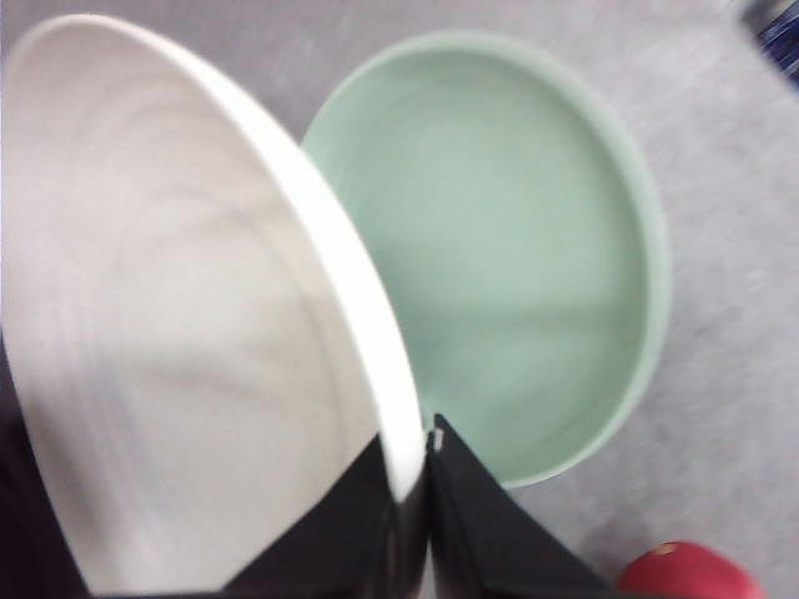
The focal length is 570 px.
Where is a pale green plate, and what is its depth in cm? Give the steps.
Position in the image: (492, 186)
Edge pixels: (421, 37), (602, 440)
Span in pixels = √((602 − 421)² + (440 − 37)²) = 442 px
Physical span ≈ 18.2 cm
Depth = focal length × physical span ÷ span in pixels = 570 × 18.2 ÷ 442 = 23.5 cm
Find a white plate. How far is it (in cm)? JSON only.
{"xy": [204, 343], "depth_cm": 16.7}
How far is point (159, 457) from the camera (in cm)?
19.1
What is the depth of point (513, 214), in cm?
25.6
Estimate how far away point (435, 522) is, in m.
0.102
